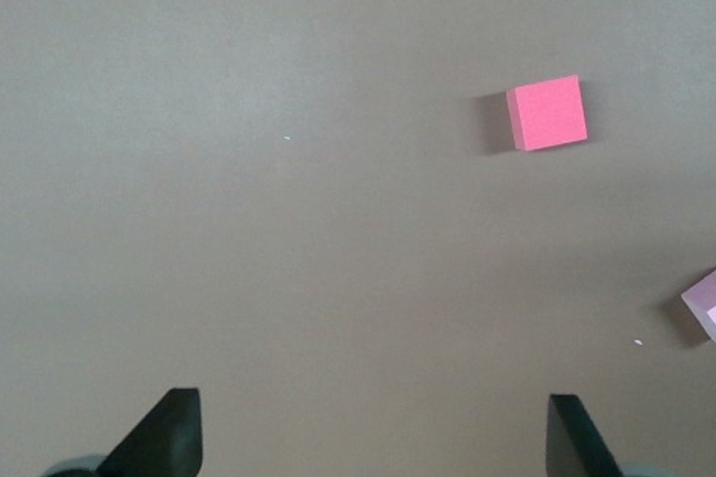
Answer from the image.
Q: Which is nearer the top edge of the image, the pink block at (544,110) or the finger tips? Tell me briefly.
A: The pink block at (544,110) is nearer the top of the image than the finger tips.
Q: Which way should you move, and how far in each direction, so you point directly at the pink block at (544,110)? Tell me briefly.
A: 13.3 cm to the right and 11.3 cm up.
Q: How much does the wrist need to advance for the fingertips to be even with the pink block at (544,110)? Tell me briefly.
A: The pink block at (544,110): 39.6 cm.
